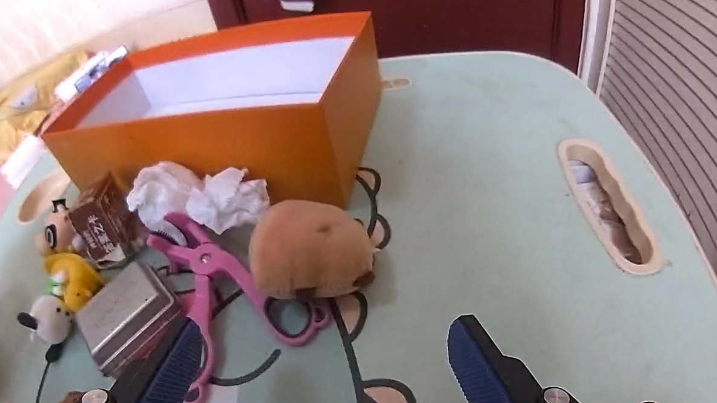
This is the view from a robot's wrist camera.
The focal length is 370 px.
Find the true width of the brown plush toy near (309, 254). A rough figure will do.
approx. 5 cm
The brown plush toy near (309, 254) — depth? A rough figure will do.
approx. 15 cm
